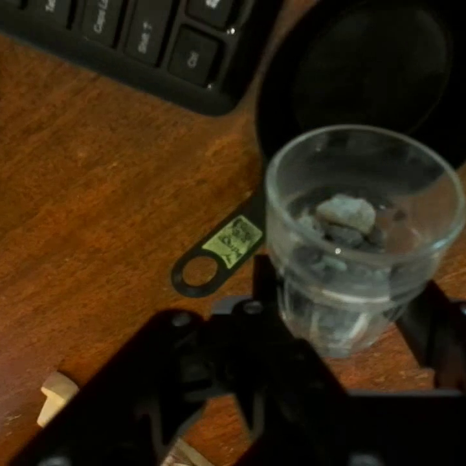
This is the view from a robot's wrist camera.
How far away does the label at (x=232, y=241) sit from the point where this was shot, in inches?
8.3 inches

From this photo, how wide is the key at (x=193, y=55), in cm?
1.9 centimeters

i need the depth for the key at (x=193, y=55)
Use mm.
192 millimeters

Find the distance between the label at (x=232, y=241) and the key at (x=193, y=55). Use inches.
3.1 inches

